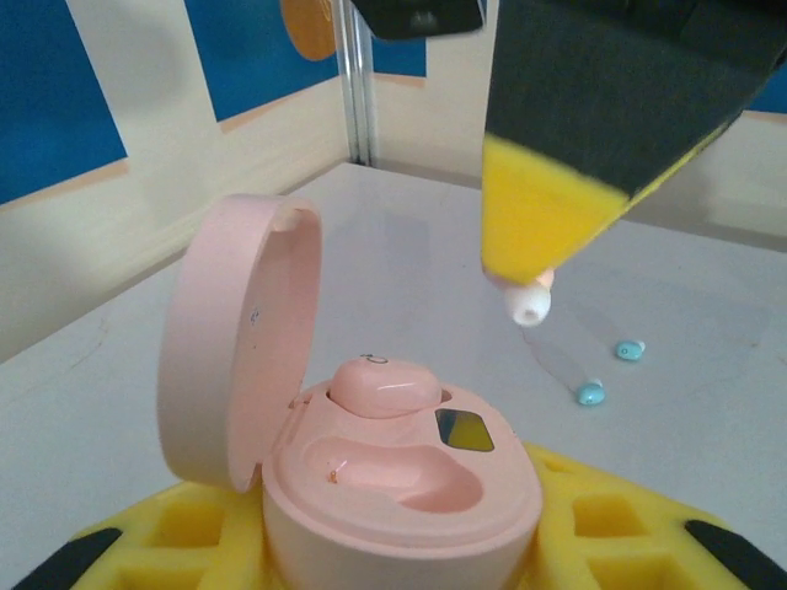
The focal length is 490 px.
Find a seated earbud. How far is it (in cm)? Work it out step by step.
Location: (370, 386)
Edge pixels: (330, 386), (440, 386)
Size in pixels = 440 - 330 = 110 px
Physical size ≈ 2.0 cm
Distance = focal length · physical size / size in pixels = 490 · 2.0 / 110 = 8.9 cm
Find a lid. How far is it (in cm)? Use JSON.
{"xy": [239, 328], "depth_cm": 5.1}
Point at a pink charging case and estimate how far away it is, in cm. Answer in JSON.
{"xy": [400, 484], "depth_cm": 6.5}
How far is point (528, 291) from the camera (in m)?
0.13
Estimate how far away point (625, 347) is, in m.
0.42
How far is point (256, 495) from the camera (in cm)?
6.8
